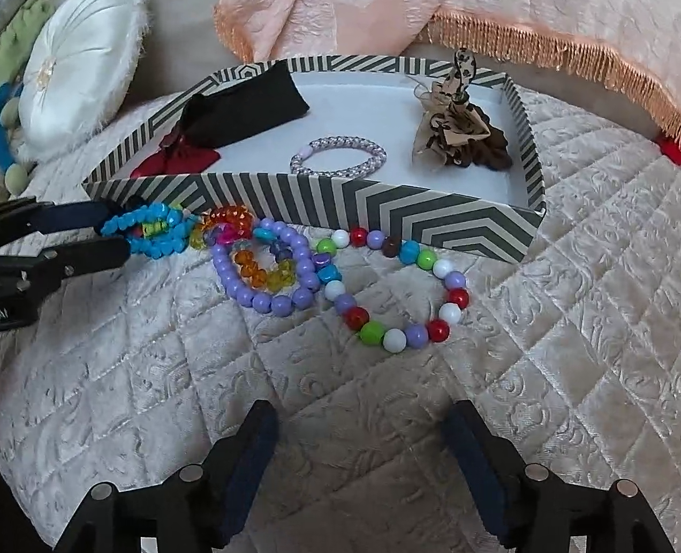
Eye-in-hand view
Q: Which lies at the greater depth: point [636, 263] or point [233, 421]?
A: point [636, 263]
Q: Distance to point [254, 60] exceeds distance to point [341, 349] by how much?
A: 27.8 centimetres
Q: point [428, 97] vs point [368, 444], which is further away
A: point [428, 97]
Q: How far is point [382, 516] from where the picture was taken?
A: 8.9 centimetres
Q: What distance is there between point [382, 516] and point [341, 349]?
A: 6.8 centimetres
